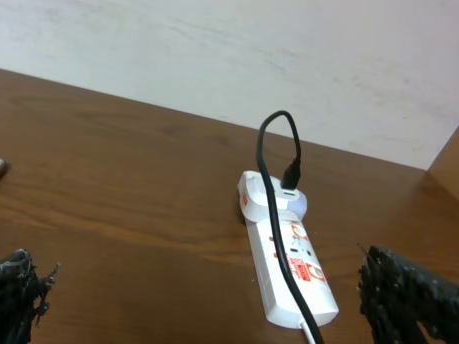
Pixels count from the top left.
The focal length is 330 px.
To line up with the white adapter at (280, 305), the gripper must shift right.
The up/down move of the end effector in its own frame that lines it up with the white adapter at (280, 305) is 15 cm down.
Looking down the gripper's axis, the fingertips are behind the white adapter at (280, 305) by 12 cm.
